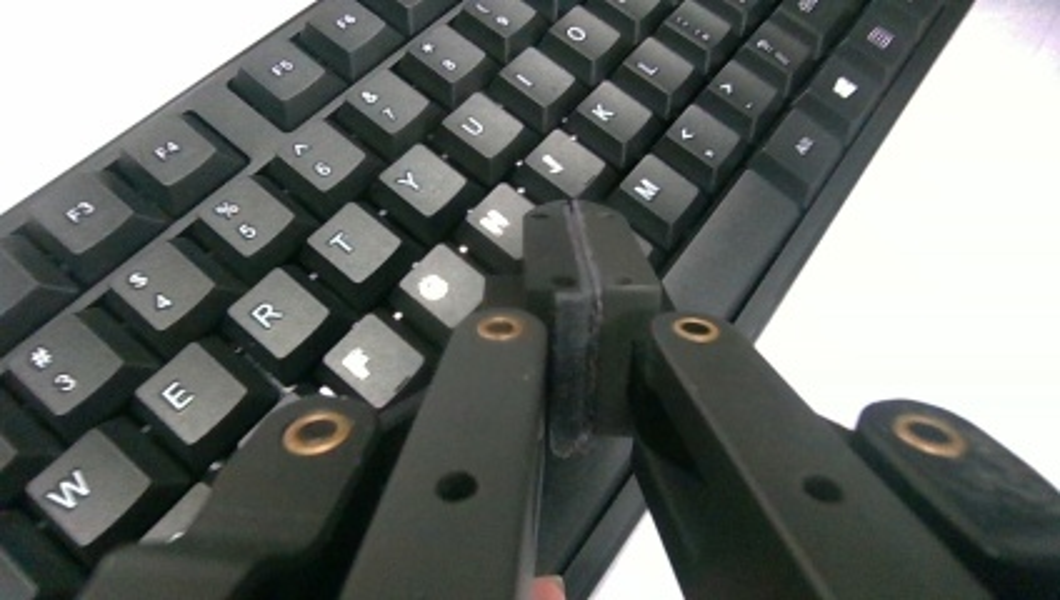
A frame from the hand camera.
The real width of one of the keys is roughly 1.6 centimetres.
